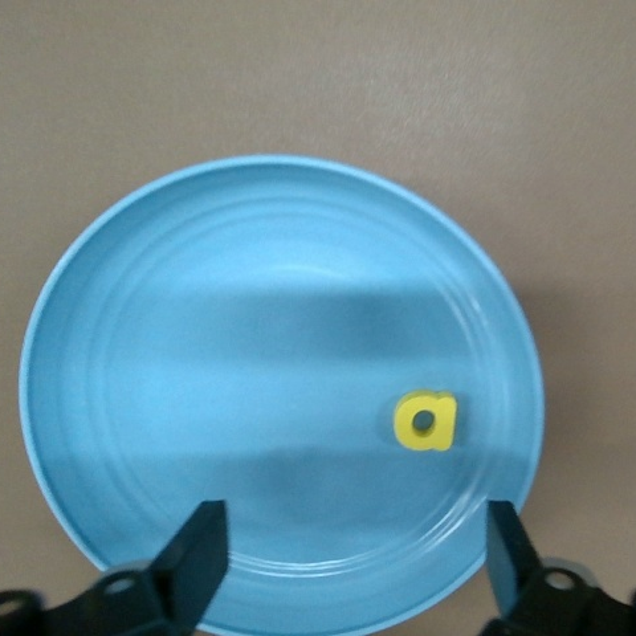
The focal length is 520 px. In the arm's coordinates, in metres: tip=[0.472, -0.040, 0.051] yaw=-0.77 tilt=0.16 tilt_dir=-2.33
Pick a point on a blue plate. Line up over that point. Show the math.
Blue plate: at (231, 337)
Where the gripper would land: (365, 438)
Offset right in the picture ≈ -0.054 m
Offset up in the picture ≈ 0.045 m
Picture right, in the arm's axes = (cos(yaw), sin(yaw)) = (cos(-0.77), sin(-0.77)) = (0.718, -0.696)
Picture up, in the arm's axes = (-sin(yaw), cos(yaw)) = (0.696, 0.718)
Move = offset right × picture right + offset up × picture up = -0.054 × (0.718, -0.696) + 0.045 × (0.696, 0.718) = (-0.007, 0.070) m
New position = tip + move = (0.472, -0.040) + (-0.007, 0.070) = (0.465, 0.030) m
Distance to move = √((-0.007)² + 0.070²) = 0.070 m
Already lined up (within 0.02 m)? 0.070 ≥ 0.02, so no
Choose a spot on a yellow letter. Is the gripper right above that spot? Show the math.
Yellow letter: at (431, 404)
Where the gripper would land: (365, 438)
Offset right in the picture ≈ 0.026 m
Offset up in the picture ≈ 0.017 m
Picture right, in the arm's axes = (cos(yaw), sin(yaw)) = (cos(-0.77), sin(-0.77)) = (0.718, -0.696)
Picture up, in the arm's axes = (-sin(yaw), cos(yaw)) = (0.696, 0.718)
Move = offset right × picture right + offset up × picture up = 0.026 × (0.718, -0.696) + 0.017 × (0.696, 0.718) = (0.030, -0.006) m
New position = tip + move = (0.472, -0.040) + (0.030, -0.006) = (0.502, -0.046) m
Distance to move = √(0.030² + (-0.006)²) = 0.031 m
Lined up (within 0.02 m)? 0.031 ≥ 0.02, so no
